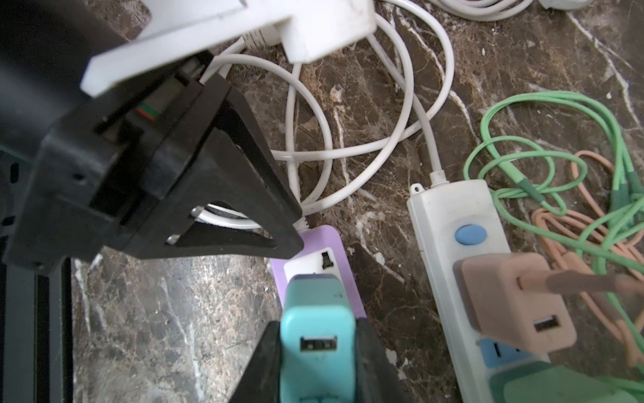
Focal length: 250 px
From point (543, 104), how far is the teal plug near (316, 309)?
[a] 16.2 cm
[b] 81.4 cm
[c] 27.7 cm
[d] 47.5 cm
[c] 27.7 cm
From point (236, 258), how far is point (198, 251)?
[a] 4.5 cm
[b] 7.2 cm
[b] 7.2 cm
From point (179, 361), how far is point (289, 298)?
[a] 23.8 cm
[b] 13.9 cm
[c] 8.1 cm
[b] 13.9 cm
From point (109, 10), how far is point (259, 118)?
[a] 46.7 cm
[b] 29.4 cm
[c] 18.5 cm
[c] 18.5 cm
